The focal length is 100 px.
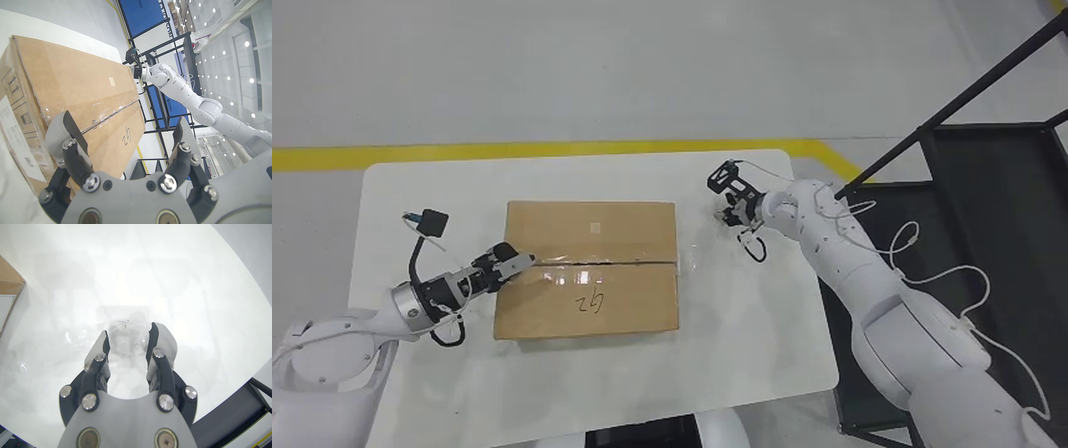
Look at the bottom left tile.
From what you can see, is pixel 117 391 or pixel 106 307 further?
pixel 117 391

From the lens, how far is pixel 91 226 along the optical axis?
3.91 inches

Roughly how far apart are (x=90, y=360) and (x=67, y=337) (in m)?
0.075

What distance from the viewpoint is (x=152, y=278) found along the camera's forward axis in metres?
0.111

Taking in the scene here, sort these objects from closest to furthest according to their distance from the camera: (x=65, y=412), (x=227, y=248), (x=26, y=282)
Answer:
(x=65, y=412), (x=227, y=248), (x=26, y=282)

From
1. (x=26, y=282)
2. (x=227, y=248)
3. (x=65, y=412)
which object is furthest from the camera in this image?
(x=26, y=282)

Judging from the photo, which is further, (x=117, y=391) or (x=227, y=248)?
(x=117, y=391)

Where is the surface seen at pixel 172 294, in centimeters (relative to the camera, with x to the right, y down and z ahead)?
(4.8, -4.6, 11.5)

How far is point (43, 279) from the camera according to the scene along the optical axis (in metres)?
0.117

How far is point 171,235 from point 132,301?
0.083 m

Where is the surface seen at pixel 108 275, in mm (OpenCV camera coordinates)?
(-25, -66, 113)

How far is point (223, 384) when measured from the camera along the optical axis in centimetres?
14.6

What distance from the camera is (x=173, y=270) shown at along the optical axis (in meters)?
0.108

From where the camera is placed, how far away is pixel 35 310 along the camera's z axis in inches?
5.08

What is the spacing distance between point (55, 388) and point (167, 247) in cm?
26.2

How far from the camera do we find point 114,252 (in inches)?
4.17

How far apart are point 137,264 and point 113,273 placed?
1.14 inches

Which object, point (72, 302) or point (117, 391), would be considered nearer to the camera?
point (72, 302)

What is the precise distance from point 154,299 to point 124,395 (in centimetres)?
15.3

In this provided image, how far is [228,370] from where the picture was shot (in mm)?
139

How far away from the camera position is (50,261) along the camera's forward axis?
4.36 inches

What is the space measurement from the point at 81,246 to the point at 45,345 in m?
0.139

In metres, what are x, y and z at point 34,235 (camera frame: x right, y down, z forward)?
(-0.114, -0.117, 0.102)
